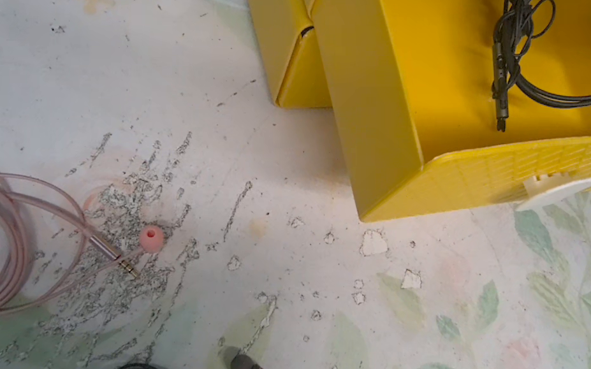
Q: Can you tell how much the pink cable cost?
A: No, I can't tell its price from the picture.
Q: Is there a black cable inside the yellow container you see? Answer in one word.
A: Yes
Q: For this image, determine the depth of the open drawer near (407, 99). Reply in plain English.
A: Along the camera's viewing axis, the open drawer near (407, 99) is 154 millimeters out.
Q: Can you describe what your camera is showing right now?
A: A yellow open drawer holding a coiled black cable sits on a worn, leaf-patterned white surface, with a coiled pink cable and a small pink earbud tip on the left.
